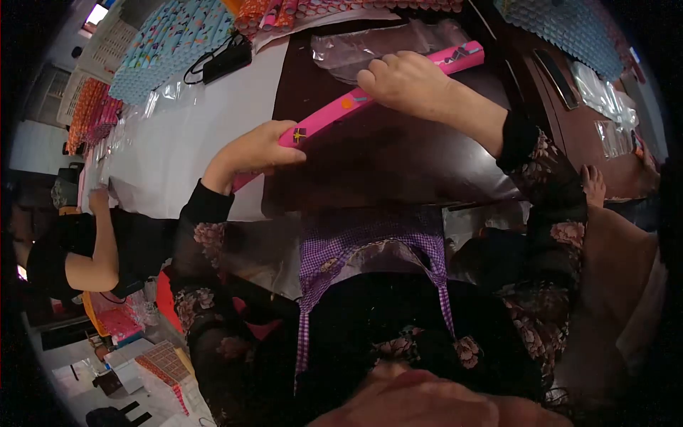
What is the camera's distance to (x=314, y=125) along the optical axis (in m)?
0.265

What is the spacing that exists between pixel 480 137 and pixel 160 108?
89.0cm

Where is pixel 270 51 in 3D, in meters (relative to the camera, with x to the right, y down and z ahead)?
(-0.185, -0.429, 0.435)

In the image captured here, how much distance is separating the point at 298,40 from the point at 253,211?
44.0 centimetres

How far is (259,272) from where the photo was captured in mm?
1134

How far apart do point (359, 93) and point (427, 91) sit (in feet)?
0.285

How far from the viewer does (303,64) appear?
0.415 m

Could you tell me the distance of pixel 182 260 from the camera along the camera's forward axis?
39.8 centimetres

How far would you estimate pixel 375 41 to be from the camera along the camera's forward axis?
38.8 cm

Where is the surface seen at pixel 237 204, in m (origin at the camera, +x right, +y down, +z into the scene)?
(-0.216, -0.021, 0.420)

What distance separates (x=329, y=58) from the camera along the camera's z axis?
39.7 centimetres

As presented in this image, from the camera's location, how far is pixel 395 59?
0.660ft

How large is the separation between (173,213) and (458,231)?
4.026 ft

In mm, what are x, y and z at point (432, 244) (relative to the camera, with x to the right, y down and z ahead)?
(229, 75, 510)

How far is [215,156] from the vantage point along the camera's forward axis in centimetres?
25.4

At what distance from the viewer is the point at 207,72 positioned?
0.456m
